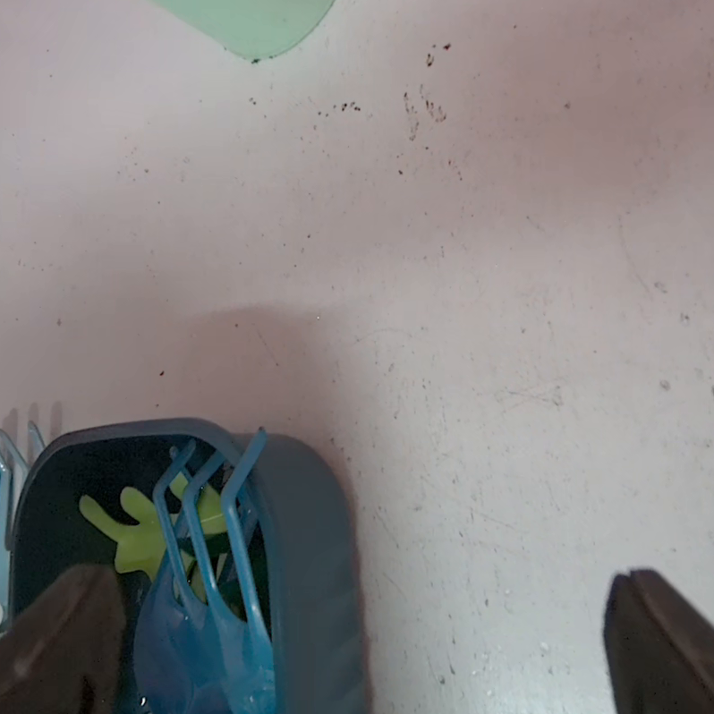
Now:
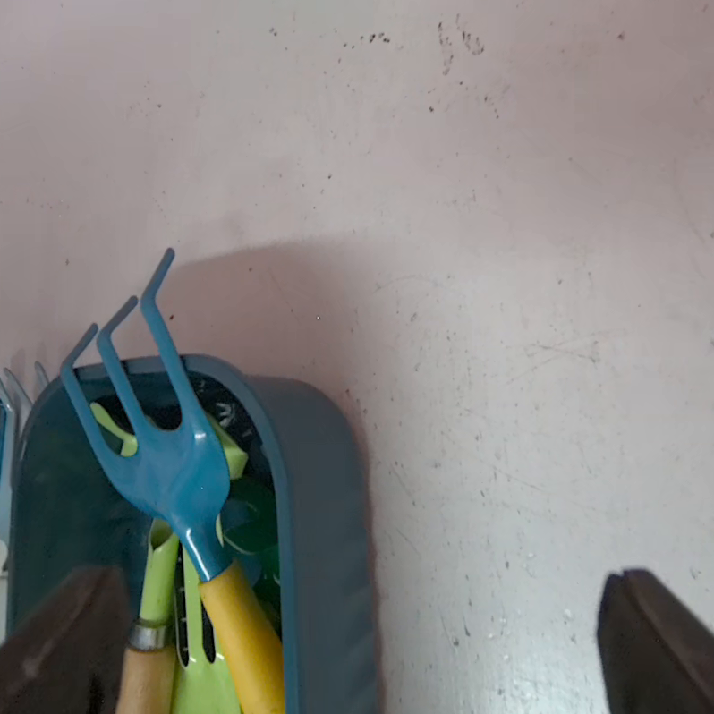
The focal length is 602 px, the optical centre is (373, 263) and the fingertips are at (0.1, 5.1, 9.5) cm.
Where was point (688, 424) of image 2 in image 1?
[644, 461]
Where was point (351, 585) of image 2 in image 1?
[342, 634]
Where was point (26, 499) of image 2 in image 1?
[22, 561]
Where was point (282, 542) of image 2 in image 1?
[272, 590]
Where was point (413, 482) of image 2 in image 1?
[396, 526]
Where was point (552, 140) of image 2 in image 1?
[510, 200]
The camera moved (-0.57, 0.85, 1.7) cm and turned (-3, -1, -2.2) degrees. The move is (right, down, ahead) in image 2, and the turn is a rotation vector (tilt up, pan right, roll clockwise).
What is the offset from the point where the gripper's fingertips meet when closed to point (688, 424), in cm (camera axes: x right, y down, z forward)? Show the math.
Match in image 1: (644, 461)
Lens distortion: small
Without the rotation = (644, 461) rotated by (3, 1, 2.2) degrees = (645, 438)
Shift in x = 645 - 688 = -43 px
Pixels from centre = 645 - 373 = 272 px
Depth = (focal length · move right - pixels from centre · move ahead) / shift = (602 · (-0.57) - 272 · 1.7) / (-43) = (-343.14 - 462.4) / (-43) = -805.54 / (-43) = 18.7 cm
Right of the camera ≈ 9.8 cm
Down from the camera ≈ 4.7 cm
Offset = (right, down, depth) - fingertips = (9.8, 4.7, 18.7) - (0.1, 5.1, 9.5) = (9.7, -0.4, 9.2) cm
Between the fingers? no
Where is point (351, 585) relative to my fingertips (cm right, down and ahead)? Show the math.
Match in image 1: (342, 634)
Lens distortion: small, but non-square pixels can throw off triangulation
Estimated depth ≈ 22.2 cm
Right of the camera ≈ -0.8 cm
Down from the camera ≈ 11.1 cm
Offset = (right, down, depth) - fingertips = (-0.8, 11.1, 22.2) - (0.1, 5.1, 9.5) = (-0.9, 6.0, 12.7) cm
Between the fingers? no
